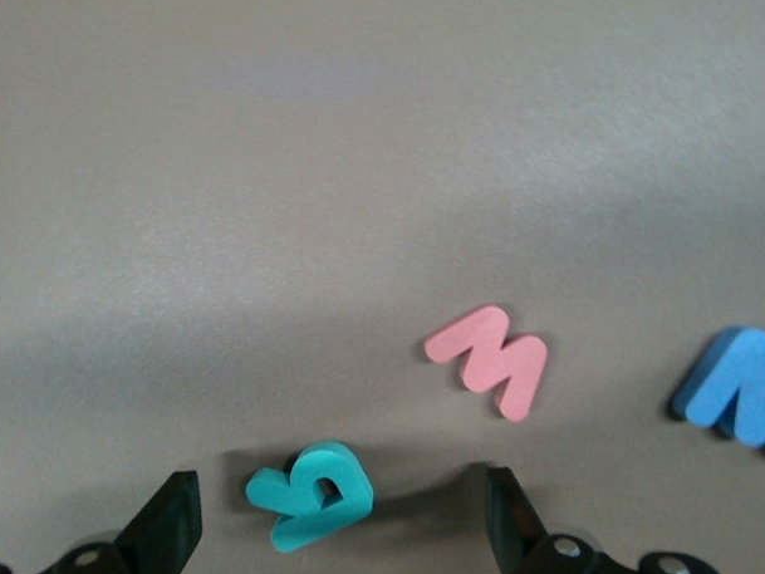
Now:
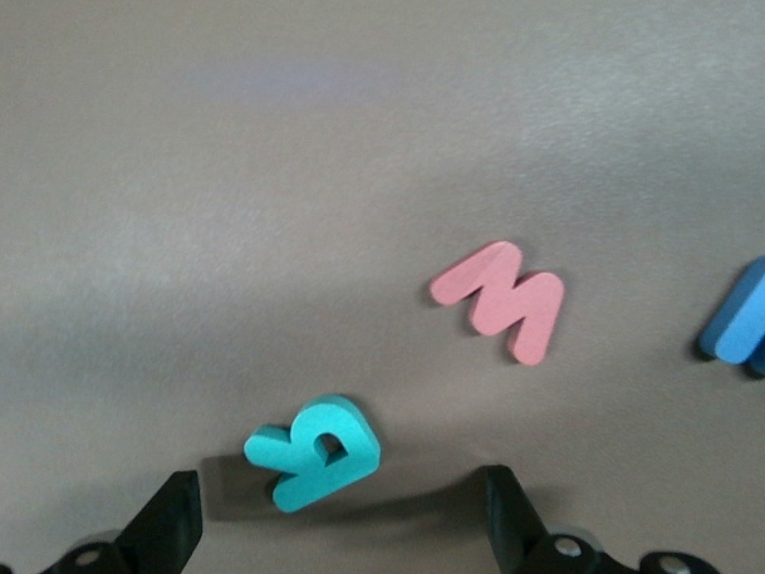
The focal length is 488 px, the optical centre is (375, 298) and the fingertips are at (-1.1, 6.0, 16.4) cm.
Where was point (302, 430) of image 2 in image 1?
[301, 474]
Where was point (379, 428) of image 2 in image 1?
[374, 474]
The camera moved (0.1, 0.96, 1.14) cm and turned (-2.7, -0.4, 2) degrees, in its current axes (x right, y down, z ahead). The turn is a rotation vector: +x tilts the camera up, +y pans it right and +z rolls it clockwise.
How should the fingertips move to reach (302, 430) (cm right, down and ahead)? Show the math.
In image 1: (301, 474)
Lens distortion: small
Without the rotation = (301, 474) rotated by (2.7, 0.4, -2) degrees = (311, 451)
Parallax in y = 451 - 430 = 21 px
Pixels from centre = 451 - 298 = 153 px
Depth = (focal length × move down - pixels from centre × move ahead) / parallax = (488 × 0.96 - 153 × 1.14) / 21 = (468.48 - 174.42) / 21 = 294.06 / 21 = 14.0 cm
Right of the camera = (x - centre x) × depth / focal length = (302 - 375) × 14.0 / 488 = -2.1 cm
Down from the camera = (y - centre y) × depth / focal length = (430 - 298) × 14.0 / 488 = 3.8 cm
Offset = (right, down, depth) - fingertips = (-2.1, 3.8, 14.0) - (-1.1, 6.0, 16.4) = (-1.0, -2.2, -2.4) cm
If I closed now, would that point be between the fingertips? no
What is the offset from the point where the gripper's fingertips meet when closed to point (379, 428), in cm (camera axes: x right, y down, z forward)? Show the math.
In image 1: (374, 474)
Lens distortion: small
Without the rotation = (374, 474) rotated by (2.7, 0.4, -2) degrees = (383, 448)
Parallax in y = 448 - 428 = 20 px
Pixels from centre = 448 - 298 = 150 px
Depth = (focal length × move down - pixels from centre × move ahead) / parallax = (488 × 0.96 - 150 × 1.14) / 20 = (468.48 - 171) / 20 = 297.48 / 20 = 14.9 cm
Right of the camera = (x - centre x) × depth / focal length = (379 - 375) × 14.9 / 488 = 0.1 cm
Down from the camera = (y - centre y) × depth / focal length = (428 - 298) × 14.9 / 488 = 4.0 cm
Offset = (right, down, depth) - fingertips = (0.1, 4.0, 14.9) - (-1.1, 6.0, 16.4) = (1.2, -2.0, -1.5) cm
If I closed now, would that point be between the fingertips? no
